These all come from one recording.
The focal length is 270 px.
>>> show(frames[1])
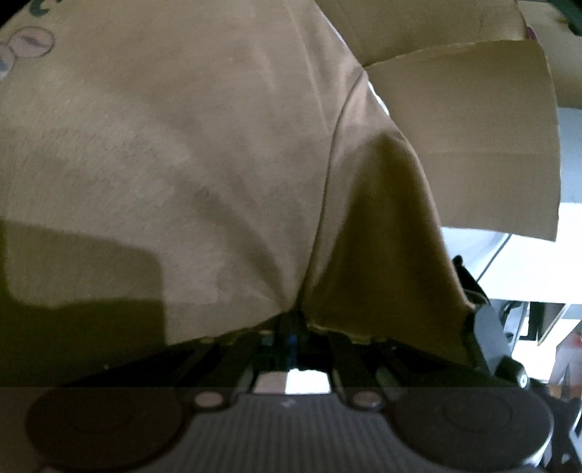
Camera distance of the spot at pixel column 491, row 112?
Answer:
187mm
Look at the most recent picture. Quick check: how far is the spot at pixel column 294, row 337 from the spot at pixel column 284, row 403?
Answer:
41mm
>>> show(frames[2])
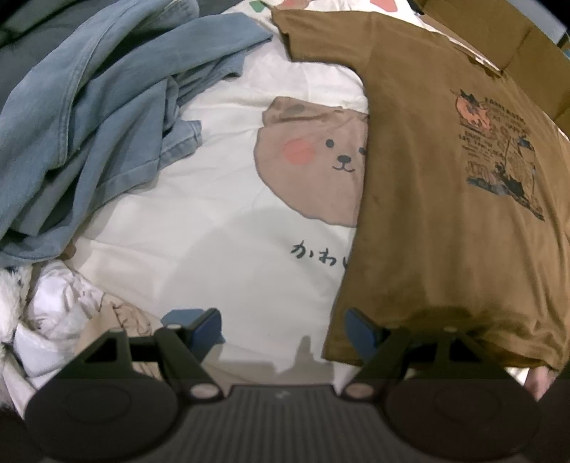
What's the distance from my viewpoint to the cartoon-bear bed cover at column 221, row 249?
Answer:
261mm
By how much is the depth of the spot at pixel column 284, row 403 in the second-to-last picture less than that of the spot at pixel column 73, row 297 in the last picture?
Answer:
147mm
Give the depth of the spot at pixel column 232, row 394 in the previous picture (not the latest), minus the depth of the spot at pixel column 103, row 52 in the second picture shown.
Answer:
-90mm
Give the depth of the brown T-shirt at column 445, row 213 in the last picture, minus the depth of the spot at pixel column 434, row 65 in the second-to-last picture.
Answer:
82mm
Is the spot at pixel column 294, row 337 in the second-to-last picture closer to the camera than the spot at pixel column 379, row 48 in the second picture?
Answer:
Yes
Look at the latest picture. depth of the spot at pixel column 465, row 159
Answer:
294mm
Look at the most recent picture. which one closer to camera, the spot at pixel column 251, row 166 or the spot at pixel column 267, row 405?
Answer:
The spot at pixel column 267, row 405
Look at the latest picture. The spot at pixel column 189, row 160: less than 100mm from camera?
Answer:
No
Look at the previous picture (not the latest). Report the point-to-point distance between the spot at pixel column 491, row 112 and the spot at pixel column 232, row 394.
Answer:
301mm
